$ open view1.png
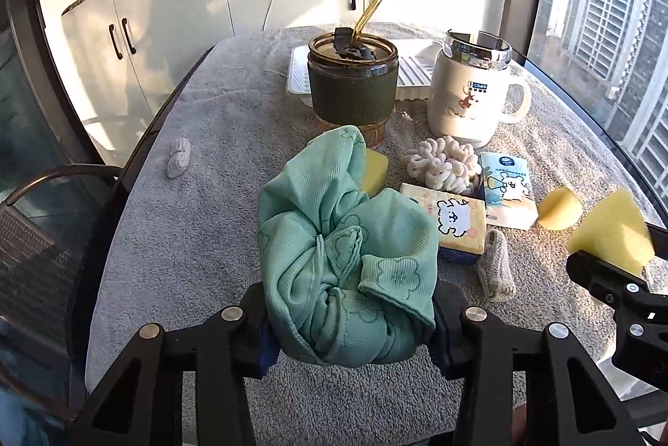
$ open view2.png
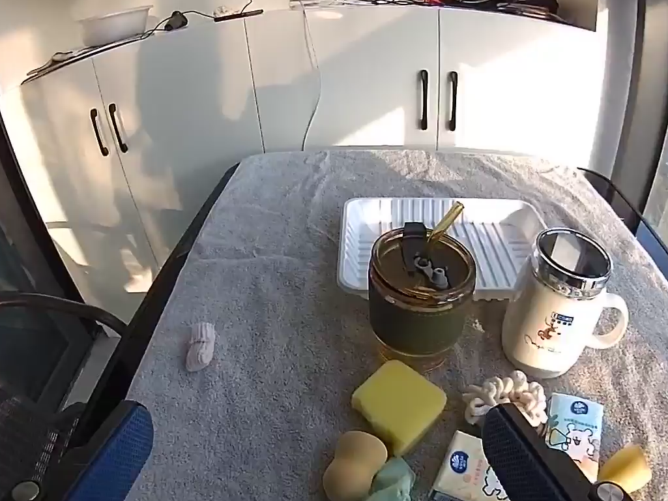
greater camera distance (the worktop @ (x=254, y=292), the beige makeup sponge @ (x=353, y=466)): The worktop
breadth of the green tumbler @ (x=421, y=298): 8.5 cm
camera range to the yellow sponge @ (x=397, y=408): 30.9 cm
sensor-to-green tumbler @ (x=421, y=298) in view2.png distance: 29.1 cm
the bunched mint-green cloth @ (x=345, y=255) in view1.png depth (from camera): 9.1 cm
